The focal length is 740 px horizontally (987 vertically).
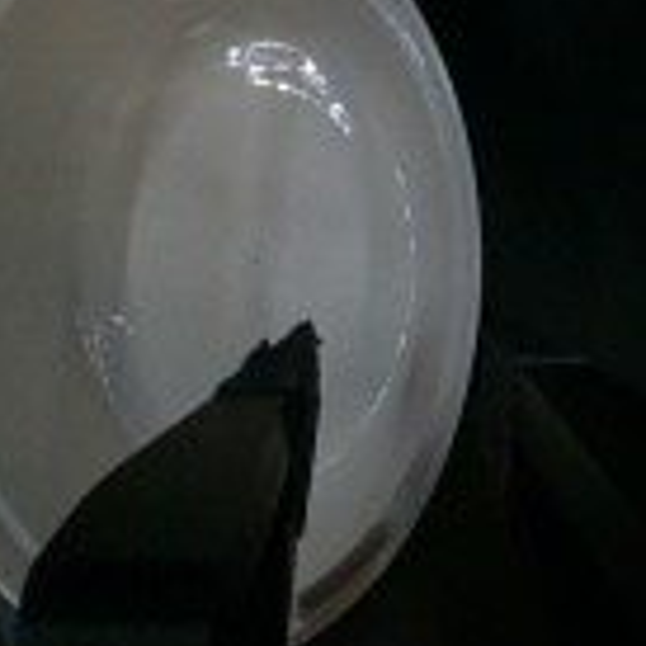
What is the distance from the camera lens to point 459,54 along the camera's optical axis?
18.7cm

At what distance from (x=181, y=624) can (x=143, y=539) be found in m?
0.010

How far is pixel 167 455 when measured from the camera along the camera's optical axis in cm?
9.6

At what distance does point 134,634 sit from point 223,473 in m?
0.022

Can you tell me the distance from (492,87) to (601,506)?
0.117 metres

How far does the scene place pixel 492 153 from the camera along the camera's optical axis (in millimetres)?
186

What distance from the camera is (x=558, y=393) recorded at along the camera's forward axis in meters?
0.105

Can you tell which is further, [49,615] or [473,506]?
[473,506]

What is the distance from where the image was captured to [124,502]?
0.285 feet

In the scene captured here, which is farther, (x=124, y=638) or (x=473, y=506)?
(x=473, y=506)

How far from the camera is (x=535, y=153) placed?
185 mm

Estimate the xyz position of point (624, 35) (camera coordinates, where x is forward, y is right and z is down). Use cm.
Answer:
(18.0, 7.6, -5.4)

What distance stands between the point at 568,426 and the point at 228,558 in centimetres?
4.6

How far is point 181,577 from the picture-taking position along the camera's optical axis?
0.246 feet

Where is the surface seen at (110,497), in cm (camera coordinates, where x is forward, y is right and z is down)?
(8.8, -2.5, 1.5)

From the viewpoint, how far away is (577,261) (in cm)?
18.4
